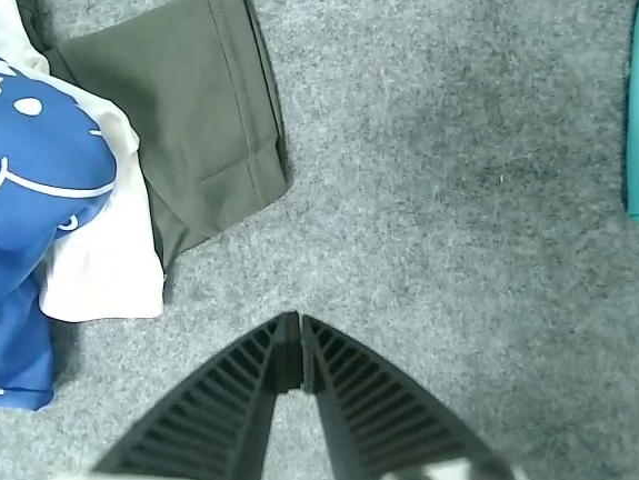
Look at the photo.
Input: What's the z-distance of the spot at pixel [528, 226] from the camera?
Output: 0.23 m
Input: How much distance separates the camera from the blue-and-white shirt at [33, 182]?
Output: 0.19 m
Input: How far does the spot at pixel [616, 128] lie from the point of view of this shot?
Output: 0.22 m
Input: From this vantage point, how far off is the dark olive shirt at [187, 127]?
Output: 0.22 m
